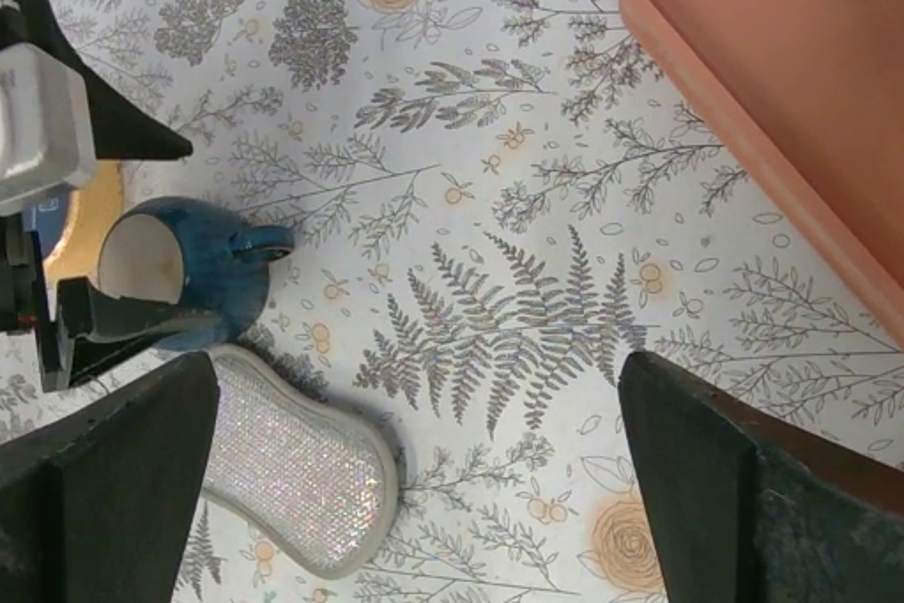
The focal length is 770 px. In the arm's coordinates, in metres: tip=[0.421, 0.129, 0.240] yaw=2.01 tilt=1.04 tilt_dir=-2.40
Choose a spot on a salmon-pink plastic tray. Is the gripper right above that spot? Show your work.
Salmon-pink plastic tray: at (812, 59)
Going straight down, the gripper lands at: (647, 356)
Gap right in the image ≈ 0.073 m
Gap up in the image ≈ 0.120 m
Image right, in the arm's axes = (cos(yaw), sin(yaw)) = (cos(2.01), sin(2.01)) = (-0.425, 0.905)
Image up, in the arm's axes = (-sin(yaw), cos(yaw)) = (-0.905, -0.425)
Move = gap right · image right + gap up · image up = 0.073 · (-0.425, 0.905) + 0.120 · (-0.905, -0.425) = (-0.140, 0.015) m
Target = tip + move = (0.421, 0.129) + (-0.140, 0.015) = (0.281, 0.144) m
Length of the move = √((-0.140)² + 0.015²) = 0.141 m
Lined up (within 0.02 m)? 0.141 ≥ 0.02, so no
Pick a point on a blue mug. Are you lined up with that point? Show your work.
Blue mug: at (186, 257)
Going straight down, the gripper lands at: (647, 356)
Gap right in the image ≈ -0.219 m
Gap up in the image ≈ 0.052 m
Image right, in the arm's axes = (cos(yaw), sin(yaw)) = (cos(2.01), sin(2.01)) = (-0.425, 0.905)
Image up, in the arm's axes = (-sin(yaw), cos(yaw)) = (-0.905, -0.425)
Move = gap right · image right + gap up · image up = -0.219 · (-0.425, 0.905) + 0.052 · (-0.905, -0.425) = (0.046, -0.220) m
Target = tip + move = (0.421, 0.129) + (0.046, -0.220) = (0.467, -0.091) m
Length of the move = √(0.046² + (-0.220)²) = 0.225 m
Lined up (within 0.02 m)? 0.225 ≥ 0.02, so no
